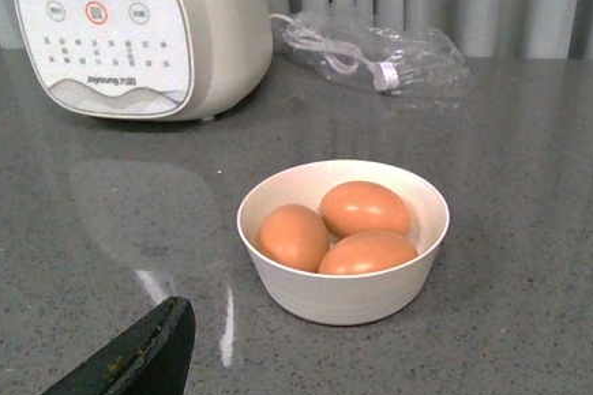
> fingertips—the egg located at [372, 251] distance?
Around 182 millimetres.
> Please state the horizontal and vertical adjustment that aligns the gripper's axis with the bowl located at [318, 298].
30 millimetres to the left / 116 millimetres down.
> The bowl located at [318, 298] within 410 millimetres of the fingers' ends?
Yes.
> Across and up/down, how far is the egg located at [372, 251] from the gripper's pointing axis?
2 millimetres to the left / 99 millimetres down.
